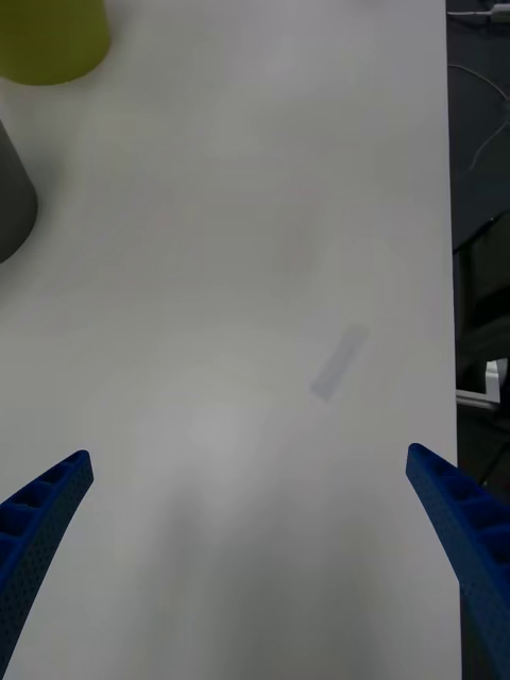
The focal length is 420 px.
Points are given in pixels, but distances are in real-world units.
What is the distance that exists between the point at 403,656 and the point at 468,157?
68.85 inches

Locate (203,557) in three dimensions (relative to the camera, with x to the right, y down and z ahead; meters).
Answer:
(-0.040, 0.170, 0.328)

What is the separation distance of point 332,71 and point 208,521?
0.528m

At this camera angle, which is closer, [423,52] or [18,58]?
[18,58]

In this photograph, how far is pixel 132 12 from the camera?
0.536m

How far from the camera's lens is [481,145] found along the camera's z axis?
5.284ft

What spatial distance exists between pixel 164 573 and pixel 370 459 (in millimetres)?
191

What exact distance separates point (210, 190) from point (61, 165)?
168 millimetres

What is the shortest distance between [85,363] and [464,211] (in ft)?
5.082

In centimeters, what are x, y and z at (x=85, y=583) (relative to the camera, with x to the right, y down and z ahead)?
(-13.0, 18.7, 32.0)

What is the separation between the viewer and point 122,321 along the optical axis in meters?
0.392

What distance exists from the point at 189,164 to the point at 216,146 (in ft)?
0.126

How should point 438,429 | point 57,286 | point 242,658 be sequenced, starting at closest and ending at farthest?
1. point 242,658
2. point 438,429
3. point 57,286

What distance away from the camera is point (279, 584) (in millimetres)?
324

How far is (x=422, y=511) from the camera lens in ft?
1.135

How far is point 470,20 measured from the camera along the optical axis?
70.52 inches

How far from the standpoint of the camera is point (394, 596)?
32.4 cm

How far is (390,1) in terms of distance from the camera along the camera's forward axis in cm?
56.3

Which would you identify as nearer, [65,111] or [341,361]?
[341,361]

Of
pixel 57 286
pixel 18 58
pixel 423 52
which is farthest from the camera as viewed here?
pixel 423 52

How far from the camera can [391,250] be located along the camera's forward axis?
0.430m

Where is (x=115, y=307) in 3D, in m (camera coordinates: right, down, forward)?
(-0.132, -0.033, 0.397)

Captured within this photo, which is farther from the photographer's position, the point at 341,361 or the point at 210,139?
the point at 210,139
